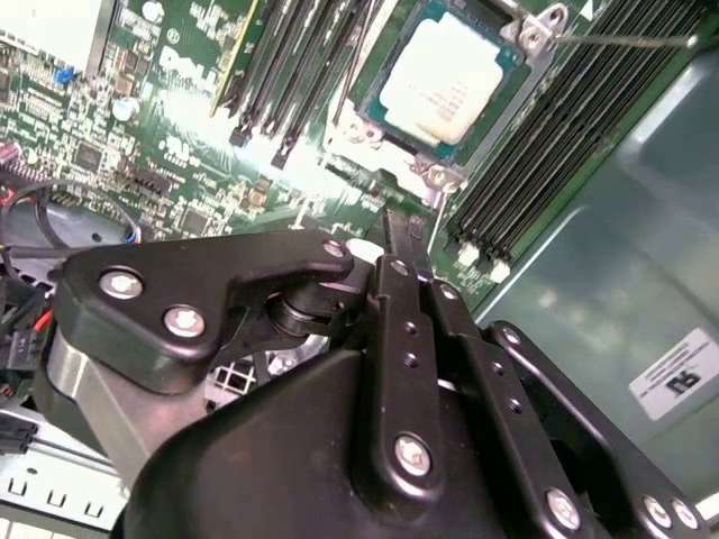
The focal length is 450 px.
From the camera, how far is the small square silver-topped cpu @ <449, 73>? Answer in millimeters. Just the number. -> 189
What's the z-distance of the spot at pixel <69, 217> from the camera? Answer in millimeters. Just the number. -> 250
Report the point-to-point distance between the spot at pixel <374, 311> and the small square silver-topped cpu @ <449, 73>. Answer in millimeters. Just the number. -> 134
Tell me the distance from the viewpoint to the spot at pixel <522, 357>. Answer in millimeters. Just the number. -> 111
